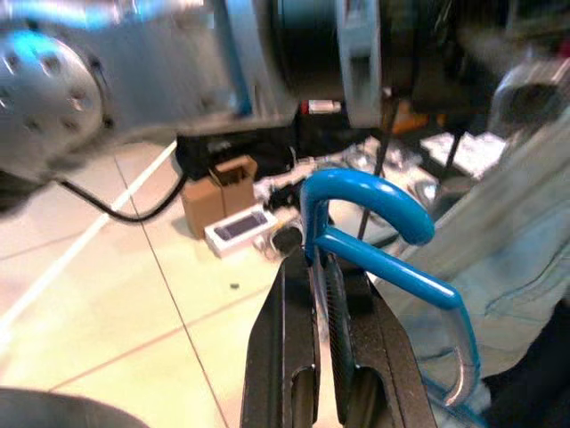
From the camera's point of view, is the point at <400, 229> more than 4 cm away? Yes
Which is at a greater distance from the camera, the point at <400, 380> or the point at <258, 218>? The point at <258, 218>
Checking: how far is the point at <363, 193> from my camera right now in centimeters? 7.1 cm
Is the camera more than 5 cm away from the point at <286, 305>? Yes
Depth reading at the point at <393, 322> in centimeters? 7.3 cm
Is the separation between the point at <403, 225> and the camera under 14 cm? Yes
